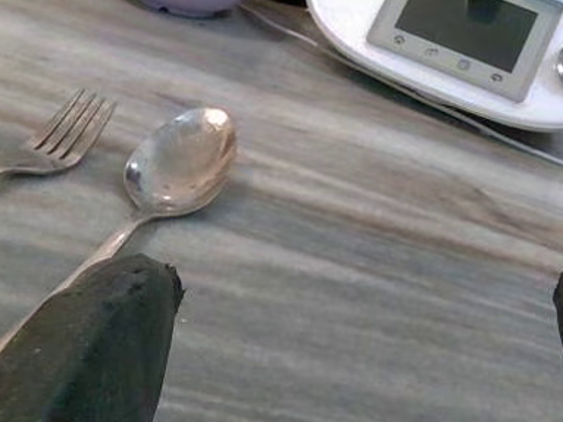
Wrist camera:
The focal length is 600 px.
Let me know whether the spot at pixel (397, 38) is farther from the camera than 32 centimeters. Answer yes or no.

Yes.

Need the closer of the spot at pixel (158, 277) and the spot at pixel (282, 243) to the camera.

The spot at pixel (158, 277).

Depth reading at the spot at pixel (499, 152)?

40.7 centimeters.

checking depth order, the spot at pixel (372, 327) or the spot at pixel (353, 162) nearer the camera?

The spot at pixel (372, 327).

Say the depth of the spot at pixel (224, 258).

22.2 centimeters.

